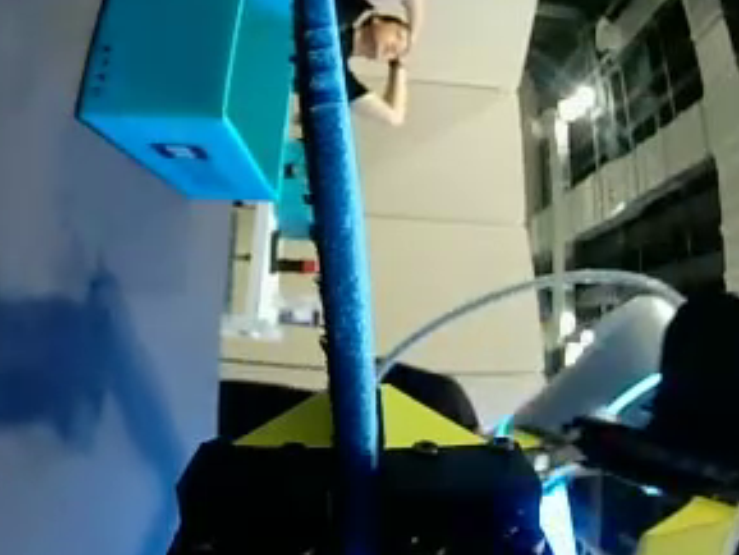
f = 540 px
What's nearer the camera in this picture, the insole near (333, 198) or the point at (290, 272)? insole near (333, 198)
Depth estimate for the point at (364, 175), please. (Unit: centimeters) 265.5
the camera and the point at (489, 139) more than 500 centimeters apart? No
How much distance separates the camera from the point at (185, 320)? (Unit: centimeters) 81.8
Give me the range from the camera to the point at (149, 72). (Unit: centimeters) 41.0
